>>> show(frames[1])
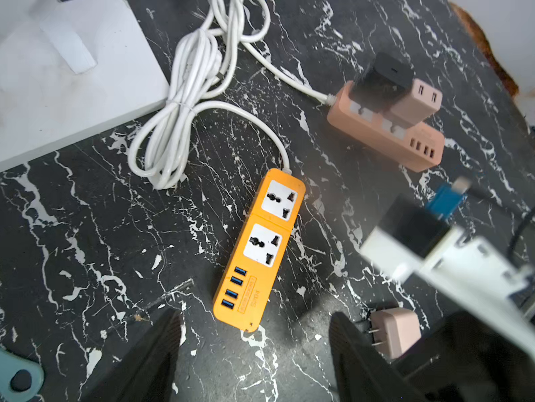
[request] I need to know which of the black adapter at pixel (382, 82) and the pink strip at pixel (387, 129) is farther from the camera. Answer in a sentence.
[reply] The pink strip is the more distant one.
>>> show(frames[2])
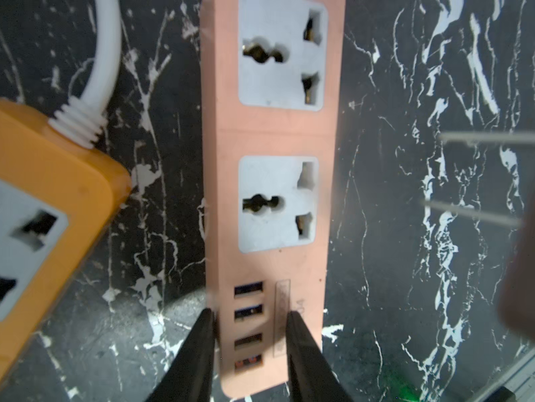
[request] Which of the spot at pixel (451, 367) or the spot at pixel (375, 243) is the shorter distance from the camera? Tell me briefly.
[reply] The spot at pixel (375, 243), by the look of it.
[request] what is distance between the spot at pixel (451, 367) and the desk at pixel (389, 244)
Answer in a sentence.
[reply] That's roughly 14.8cm.
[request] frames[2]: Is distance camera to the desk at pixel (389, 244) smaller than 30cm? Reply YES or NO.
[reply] YES.
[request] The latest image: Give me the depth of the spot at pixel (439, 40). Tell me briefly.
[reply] Somewhere near 12.6cm.
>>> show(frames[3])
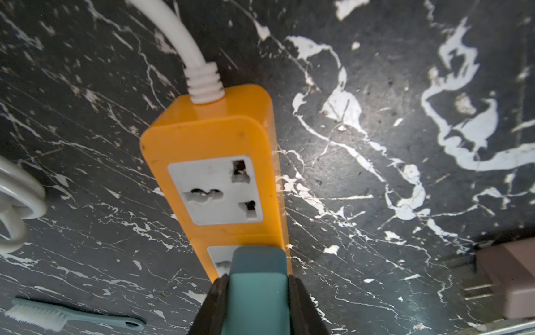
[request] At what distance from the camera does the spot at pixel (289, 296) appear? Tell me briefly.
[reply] Roughly 8.5cm.
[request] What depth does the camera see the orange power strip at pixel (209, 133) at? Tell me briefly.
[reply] Somewhere near 6.9cm.
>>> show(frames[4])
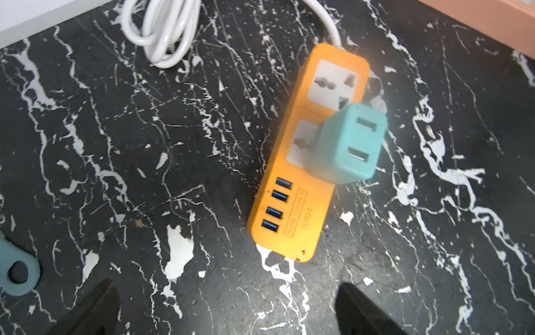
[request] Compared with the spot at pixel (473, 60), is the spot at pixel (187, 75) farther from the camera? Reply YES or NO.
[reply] NO.
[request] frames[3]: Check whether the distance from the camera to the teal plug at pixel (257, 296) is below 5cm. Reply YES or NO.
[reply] NO.
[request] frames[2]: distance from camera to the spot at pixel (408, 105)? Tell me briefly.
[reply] Approximately 12.6cm.
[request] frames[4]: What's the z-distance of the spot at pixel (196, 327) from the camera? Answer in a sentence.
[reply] It's 19.5cm away.
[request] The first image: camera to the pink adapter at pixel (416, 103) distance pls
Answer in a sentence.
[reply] I'd say 26.0cm.
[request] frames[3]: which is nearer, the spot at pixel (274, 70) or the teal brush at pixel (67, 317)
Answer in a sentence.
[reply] I'd say the spot at pixel (274, 70).
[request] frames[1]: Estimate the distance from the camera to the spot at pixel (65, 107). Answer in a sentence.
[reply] Its depth is about 22.3cm.
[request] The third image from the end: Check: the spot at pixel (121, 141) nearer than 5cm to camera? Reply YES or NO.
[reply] NO.
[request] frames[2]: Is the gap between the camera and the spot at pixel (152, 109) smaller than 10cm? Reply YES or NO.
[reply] YES.
